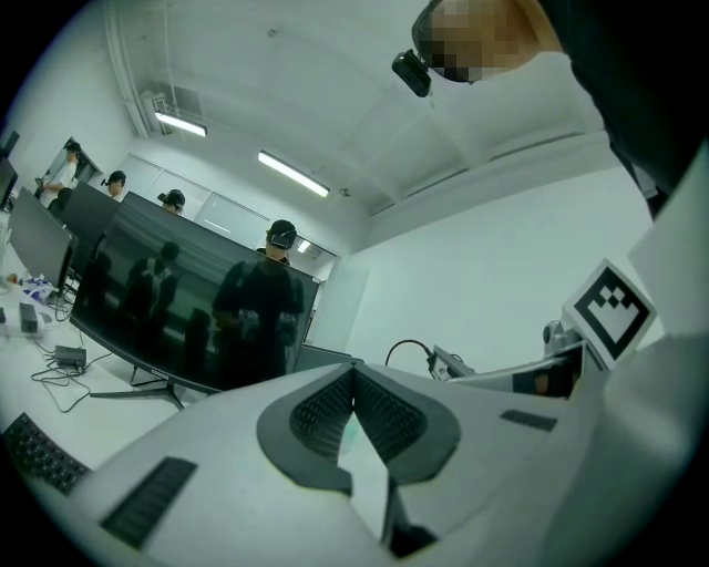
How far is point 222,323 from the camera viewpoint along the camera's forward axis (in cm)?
31.6

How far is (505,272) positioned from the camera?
976 millimetres

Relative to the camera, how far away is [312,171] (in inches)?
95.41

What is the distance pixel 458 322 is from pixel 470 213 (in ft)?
3.602

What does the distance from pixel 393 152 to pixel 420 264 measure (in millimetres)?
1771

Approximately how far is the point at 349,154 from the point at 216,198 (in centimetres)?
226.2

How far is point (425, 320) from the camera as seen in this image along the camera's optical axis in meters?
1.403

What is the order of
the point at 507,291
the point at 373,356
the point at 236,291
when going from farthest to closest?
the point at 373,356 > the point at 507,291 > the point at 236,291

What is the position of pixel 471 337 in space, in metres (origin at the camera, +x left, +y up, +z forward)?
(-0.845, -0.400, 1.027)

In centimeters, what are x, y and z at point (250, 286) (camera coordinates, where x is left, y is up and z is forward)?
(25.1, -1.0, 36.7)

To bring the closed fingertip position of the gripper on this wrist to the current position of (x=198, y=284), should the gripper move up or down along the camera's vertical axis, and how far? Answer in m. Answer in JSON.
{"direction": "up", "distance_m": 0.049}

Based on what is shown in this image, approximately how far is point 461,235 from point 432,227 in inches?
16.54

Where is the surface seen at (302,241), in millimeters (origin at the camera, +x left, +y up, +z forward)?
(954, 748, 2984)

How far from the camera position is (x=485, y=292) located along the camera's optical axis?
1.059 metres

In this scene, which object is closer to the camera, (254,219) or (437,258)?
(437,258)

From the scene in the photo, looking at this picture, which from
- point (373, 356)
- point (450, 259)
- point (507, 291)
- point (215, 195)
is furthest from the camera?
point (215, 195)

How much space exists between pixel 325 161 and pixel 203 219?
7.361 feet

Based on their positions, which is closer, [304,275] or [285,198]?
[304,275]

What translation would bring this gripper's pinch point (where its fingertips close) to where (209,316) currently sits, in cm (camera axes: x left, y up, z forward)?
(33.2, -2.4, 19.2)

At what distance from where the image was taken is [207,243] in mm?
317

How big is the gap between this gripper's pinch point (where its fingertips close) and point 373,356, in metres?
1.788

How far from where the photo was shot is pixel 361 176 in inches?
95.46

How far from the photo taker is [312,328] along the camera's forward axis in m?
2.953

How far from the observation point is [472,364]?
3.078ft

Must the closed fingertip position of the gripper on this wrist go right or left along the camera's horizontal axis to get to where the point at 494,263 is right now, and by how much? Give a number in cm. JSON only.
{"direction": "right", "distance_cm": 108.7}

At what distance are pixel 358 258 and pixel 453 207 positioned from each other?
171.9 centimetres

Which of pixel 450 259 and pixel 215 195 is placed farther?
pixel 215 195
